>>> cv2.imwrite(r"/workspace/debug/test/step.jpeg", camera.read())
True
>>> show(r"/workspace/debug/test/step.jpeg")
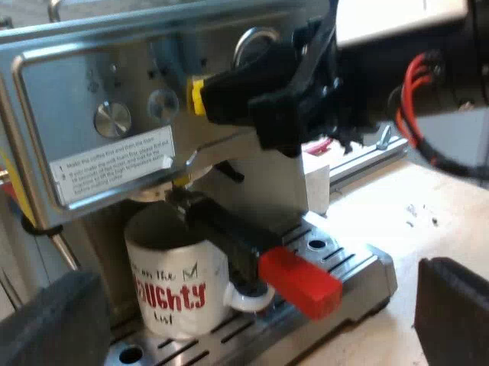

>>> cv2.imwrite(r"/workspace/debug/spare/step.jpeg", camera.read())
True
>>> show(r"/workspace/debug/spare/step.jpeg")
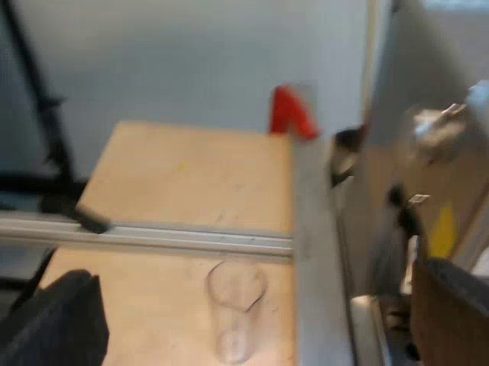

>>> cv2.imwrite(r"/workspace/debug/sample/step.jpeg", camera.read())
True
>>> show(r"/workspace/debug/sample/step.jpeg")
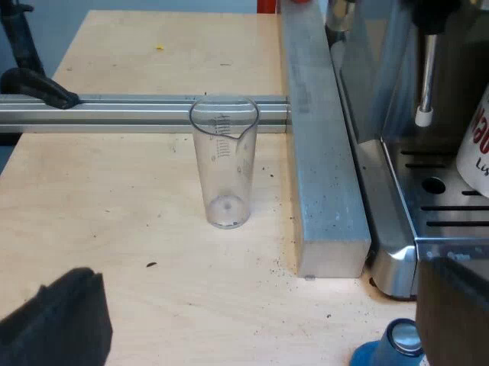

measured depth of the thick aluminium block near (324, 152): 42.1 centimetres.
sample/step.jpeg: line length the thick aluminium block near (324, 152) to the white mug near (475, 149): 12.2 centimetres.
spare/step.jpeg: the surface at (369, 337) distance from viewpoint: 47.0 centimetres.
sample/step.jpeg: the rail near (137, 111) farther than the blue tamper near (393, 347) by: 23.5 centimetres.
